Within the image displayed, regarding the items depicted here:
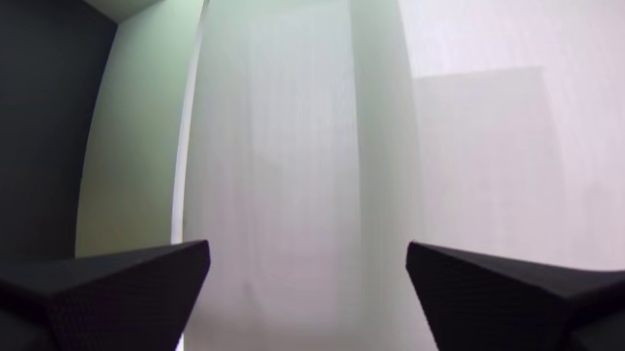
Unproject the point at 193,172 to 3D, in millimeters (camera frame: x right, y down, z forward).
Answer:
(-315, -7, 842)

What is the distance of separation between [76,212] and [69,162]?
18.6 cm

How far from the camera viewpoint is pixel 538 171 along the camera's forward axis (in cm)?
54.5

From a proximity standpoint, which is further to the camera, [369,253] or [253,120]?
[253,120]

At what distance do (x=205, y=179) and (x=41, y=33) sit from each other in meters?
0.903

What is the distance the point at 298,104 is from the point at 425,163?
1.051ft

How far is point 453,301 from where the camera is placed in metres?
0.078

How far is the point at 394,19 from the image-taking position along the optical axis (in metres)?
0.723

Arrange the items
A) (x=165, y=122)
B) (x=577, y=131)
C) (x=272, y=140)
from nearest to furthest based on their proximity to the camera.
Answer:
(x=577, y=131)
(x=272, y=140)
(x=165, y=122)

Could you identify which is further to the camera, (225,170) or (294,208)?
(225,170)

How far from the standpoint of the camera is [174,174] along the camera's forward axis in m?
0.854

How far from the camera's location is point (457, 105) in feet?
2.076

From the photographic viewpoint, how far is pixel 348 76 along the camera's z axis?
0.735 metres

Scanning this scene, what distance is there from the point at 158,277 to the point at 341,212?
613mm

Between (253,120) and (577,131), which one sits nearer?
(577,131)

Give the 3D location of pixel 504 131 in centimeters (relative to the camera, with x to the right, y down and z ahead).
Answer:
(38.5, -8.5, 58.6)

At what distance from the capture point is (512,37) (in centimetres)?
61.0

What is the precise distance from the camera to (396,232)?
627 mm

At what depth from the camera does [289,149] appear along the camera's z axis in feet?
2.455

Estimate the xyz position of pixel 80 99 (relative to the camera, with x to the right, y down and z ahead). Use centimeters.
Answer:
(-90.2, -29.2, 104.8)

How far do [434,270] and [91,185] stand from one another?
4.058ft

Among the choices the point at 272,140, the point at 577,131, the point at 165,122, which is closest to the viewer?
the point at 577,131

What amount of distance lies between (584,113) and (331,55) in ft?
1.980
